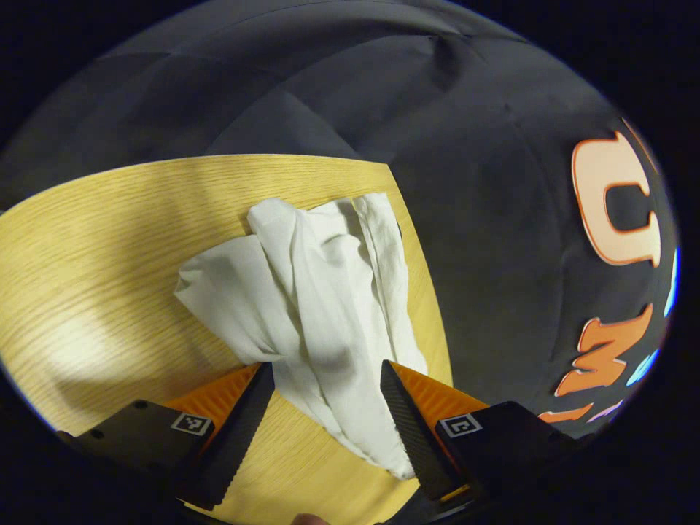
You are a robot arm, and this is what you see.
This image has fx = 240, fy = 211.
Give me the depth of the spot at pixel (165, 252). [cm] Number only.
10.8
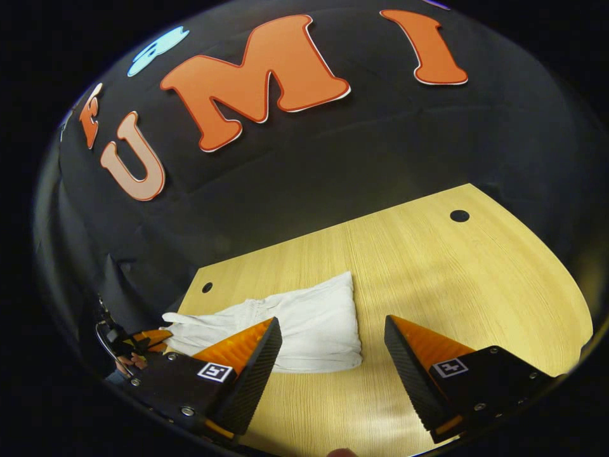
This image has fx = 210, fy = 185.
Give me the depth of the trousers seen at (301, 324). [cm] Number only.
35.2
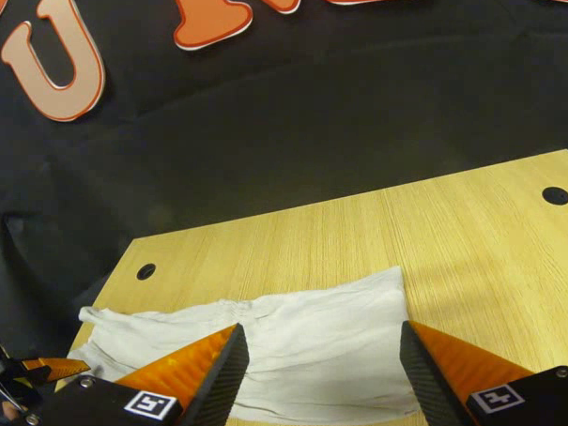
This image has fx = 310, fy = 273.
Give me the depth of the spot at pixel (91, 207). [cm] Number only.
65.5
